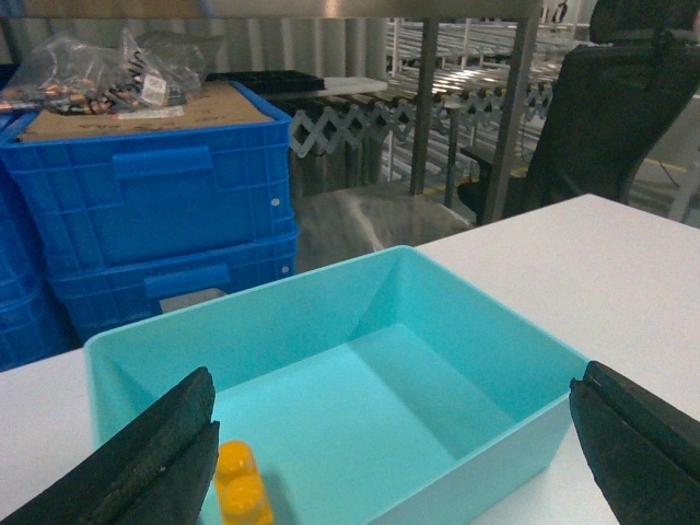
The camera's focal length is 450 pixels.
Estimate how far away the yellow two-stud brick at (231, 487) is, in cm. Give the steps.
True size ~ 3.1 cm
Endpoints: (215, 491), (261, 480)
Size in the image = sqrt((261 - 215)**2 + (491 - 480)**2) = 47 px
Depth = focal length * true size / size in the image = 450 * 3.1 / 47 = 29.7 cm
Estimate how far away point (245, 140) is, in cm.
54.1
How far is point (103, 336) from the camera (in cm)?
34.4
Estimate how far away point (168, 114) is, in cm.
65.2
